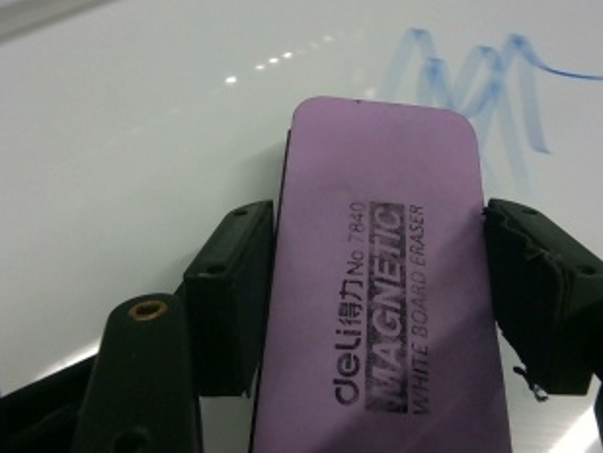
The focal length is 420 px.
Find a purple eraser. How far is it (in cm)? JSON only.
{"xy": [381, 381], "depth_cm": 7.5}
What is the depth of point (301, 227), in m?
0.09
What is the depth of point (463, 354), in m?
0.08
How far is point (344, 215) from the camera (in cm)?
8.9
